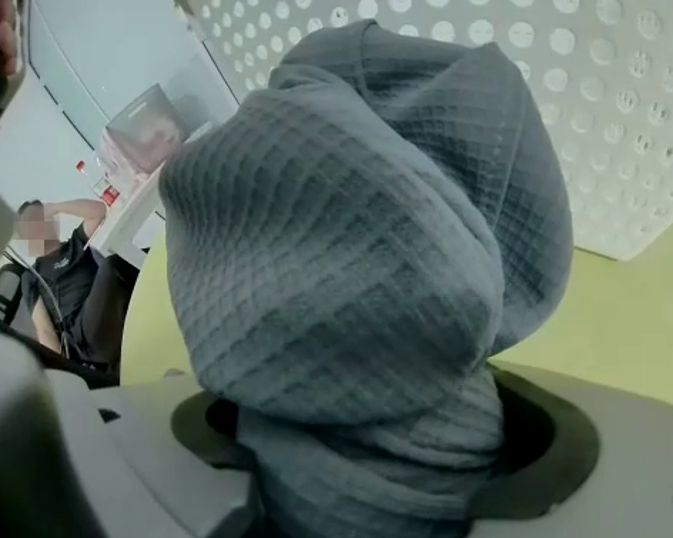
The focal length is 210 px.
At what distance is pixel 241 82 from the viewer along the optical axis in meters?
0.539

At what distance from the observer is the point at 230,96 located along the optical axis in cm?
57.4

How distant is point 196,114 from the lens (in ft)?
2.251

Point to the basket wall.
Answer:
[602,73]

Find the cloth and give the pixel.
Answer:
[358,243]

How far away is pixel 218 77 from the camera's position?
51.8 centimetres

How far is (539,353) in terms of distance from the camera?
0.295 meters
